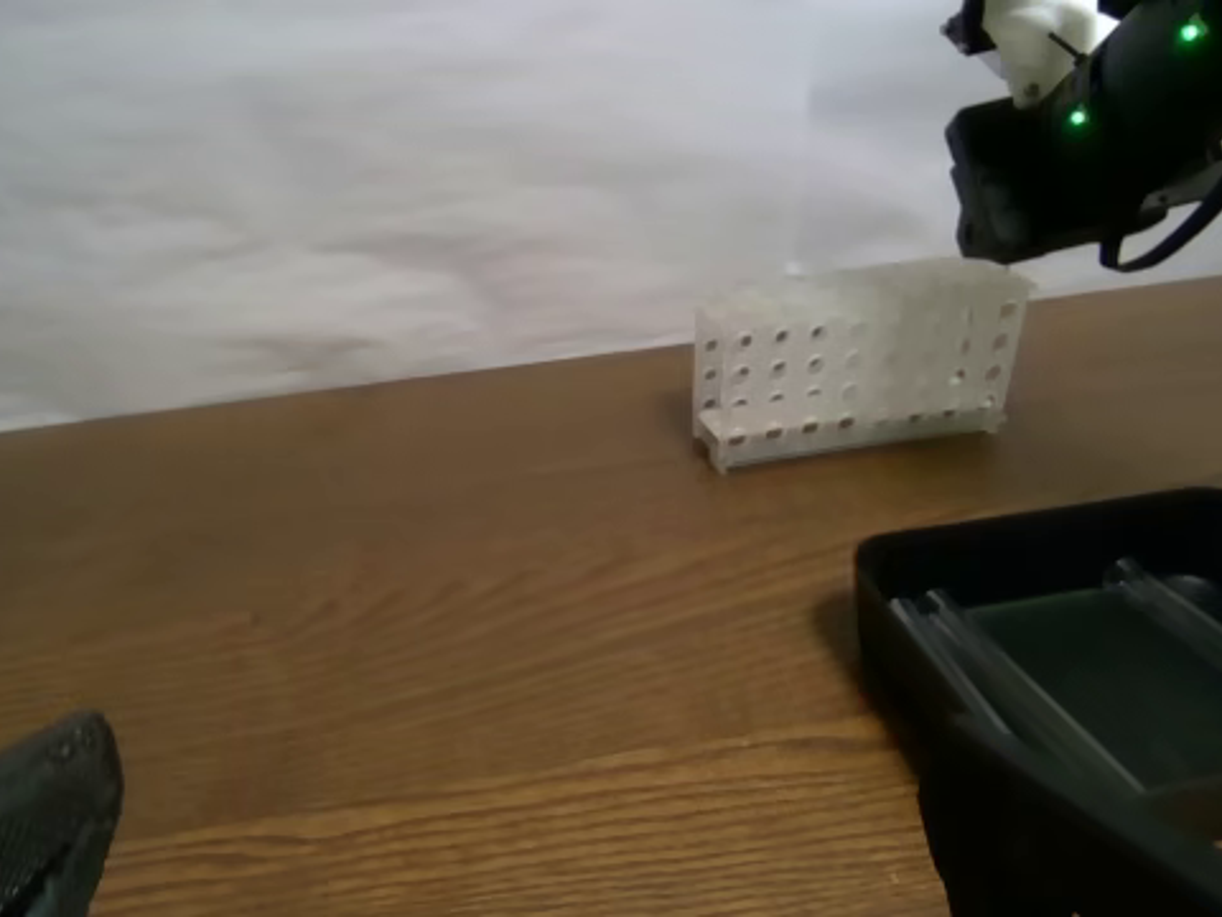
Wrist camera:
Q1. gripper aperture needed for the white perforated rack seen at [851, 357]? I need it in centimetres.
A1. approximately 10.3cm

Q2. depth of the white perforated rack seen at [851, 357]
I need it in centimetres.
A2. approximately 46.2cm

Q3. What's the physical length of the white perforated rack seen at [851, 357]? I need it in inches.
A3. approximately 7.4in

